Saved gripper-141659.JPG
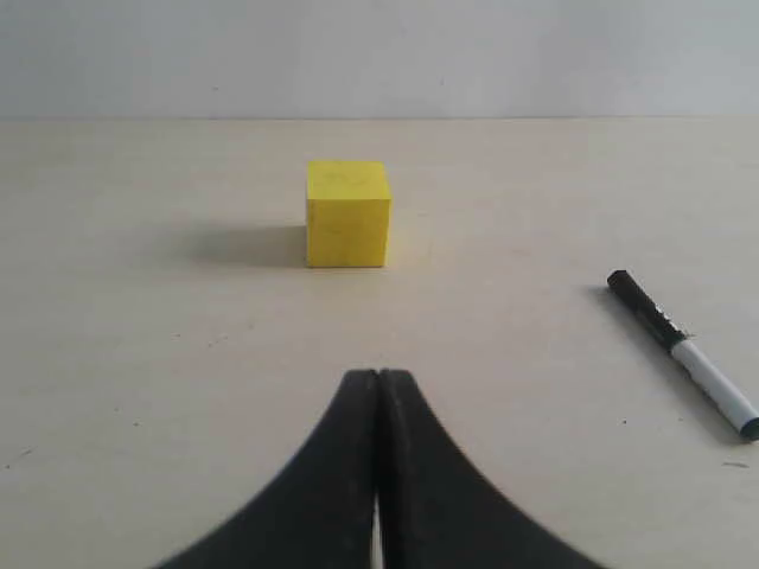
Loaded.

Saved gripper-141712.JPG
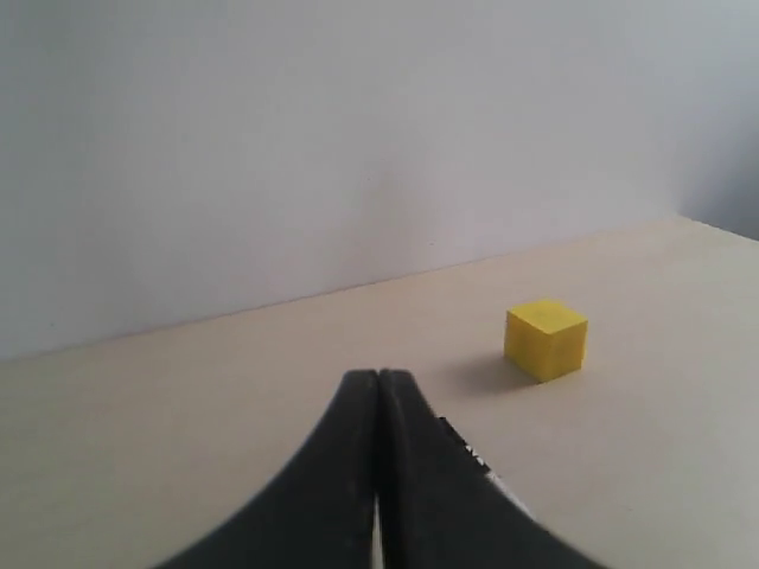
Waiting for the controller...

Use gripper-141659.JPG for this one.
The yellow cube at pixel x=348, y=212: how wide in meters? 0.059 m
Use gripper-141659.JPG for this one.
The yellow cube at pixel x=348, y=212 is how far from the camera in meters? 0.410 m
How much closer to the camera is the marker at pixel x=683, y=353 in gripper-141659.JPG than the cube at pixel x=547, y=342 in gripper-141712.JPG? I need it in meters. 0.221 m
